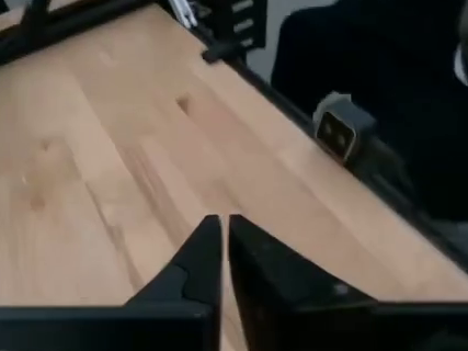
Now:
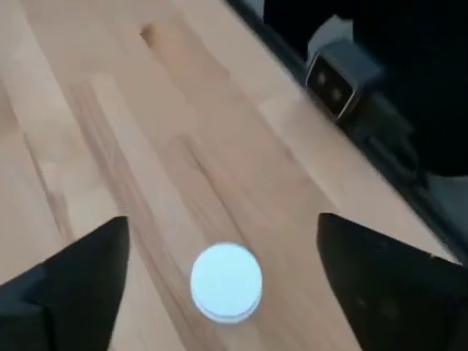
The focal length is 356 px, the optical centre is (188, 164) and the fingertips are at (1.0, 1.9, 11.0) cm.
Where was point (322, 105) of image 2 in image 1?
[331, 152]
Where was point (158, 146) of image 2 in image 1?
[198, 188]
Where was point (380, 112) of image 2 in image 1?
[378, 151]
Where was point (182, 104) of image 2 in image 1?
[216, 155]
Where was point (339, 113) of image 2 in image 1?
[345, 155]
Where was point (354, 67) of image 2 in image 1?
[353, 118]
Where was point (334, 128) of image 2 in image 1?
[343, 170]
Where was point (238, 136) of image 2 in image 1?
[264, 178]
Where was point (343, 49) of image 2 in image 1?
[343, 106]
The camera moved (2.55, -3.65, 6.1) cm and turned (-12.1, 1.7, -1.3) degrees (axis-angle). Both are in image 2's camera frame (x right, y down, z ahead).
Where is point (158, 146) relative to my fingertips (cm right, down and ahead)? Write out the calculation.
In image 1: (198, 188)
Lens distortion: small
Corrected for the turn = (198, 188) rotated by (12.1, -1.7, 1.3) degrees = (188, 113)
Shift in y = 113 - 146 = -33 px
Pixels from centre = 113 - 164 = -51 px
Depth = (focal length · move down - pixels from centre · move ahead) / shift = (356 · (-3.65) - (-51) · 6.1) / (-33) = (-1299.4 - (-311.1)) / (-33) = -988.3 / (-33) = 29.9 cm
Right of the camera = (x - centre x) · depth / focal length = (158 - 188) · 29.9 / 356 = -2.5 cm
Down from the camera = (y - centre y) · depth / focal length = (146 - 164) · 29.9 / 356 = -1.5 cm
From the fingertips = (right, down, depth) - fingertips = (-2.5, -1.5, 29.9) - (1.0, 1.9, 11.0) = (-3.5, -3.4, 18.9) cm
Would the fingertips close on that exact spot? no
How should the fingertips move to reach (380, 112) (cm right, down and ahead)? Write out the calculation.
In image 1: (378, 151)
Lens distortion: small
Corrected for the turn = (378, 151) rotated by (12.1, -1.7, 1.3) degrees = (371, 79)
Shift in y = 79 - 112 = -33 px
Pixels from centre = 79 - 164 = -85 px
Depth = (focal length · move down - pixels from centre · move ahead) / shift = (356 · (-3.65) - (-85) · 6.1) / (-33) = (-1299.4 - (-518.5)) / (-33) = -780.9 / (-33) = 23.7 cm
Right of the camera = (x - centre x) · depth / focal length = (380 - 188) · 23.7 / 356 = 12.8 cm
Down from the camera = (y - centre y) · depth / focal length = (112 - 164) · 23.7 / 356 = -3.5 cm
From the fingertips = (right, down, depth) - fingertips = (12.8, -3.5, 23.7) - (1.0, 1.9, 11.0) = (11.8, -5.4, 12.7) cm
Would the fingertips close on that exact spot? no
